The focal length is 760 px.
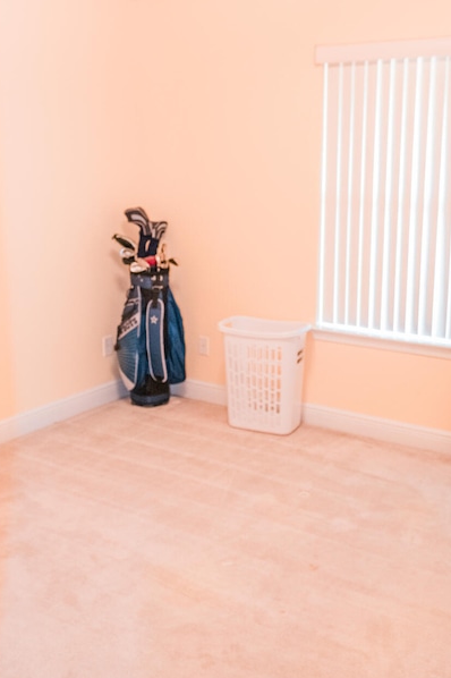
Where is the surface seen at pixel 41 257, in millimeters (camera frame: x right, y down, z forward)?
(-978, -430, 4069)

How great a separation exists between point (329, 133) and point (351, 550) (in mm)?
2083

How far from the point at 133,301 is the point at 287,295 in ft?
2.82

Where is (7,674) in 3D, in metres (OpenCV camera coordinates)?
(-0.63, 0.96, 2.19)

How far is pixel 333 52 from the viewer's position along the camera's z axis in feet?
12.2

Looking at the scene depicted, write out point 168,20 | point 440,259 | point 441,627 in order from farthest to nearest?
point 168,20 → point 440,259 → point 441,627

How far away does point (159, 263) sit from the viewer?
4270 mm

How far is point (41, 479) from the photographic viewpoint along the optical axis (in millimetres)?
3501

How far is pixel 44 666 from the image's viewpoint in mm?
2231

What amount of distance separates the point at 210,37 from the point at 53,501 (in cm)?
256

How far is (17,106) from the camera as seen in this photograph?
383cm

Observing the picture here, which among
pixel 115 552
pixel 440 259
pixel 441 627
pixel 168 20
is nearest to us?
pixel 441 627

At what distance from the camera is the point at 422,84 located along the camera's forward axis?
3.51 metres

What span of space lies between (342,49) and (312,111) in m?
0.33

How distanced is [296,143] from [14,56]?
1.47m

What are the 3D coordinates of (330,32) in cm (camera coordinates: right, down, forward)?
(51, -150, 373)

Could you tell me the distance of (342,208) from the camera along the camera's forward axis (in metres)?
3.87

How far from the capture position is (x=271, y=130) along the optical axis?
403 centimetres

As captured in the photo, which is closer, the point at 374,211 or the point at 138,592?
the point at 138,592

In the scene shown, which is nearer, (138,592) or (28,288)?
(138,592)

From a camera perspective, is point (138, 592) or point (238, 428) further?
point (238, 428)

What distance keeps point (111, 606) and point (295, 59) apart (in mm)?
2768

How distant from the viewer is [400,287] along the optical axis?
3.76 meters
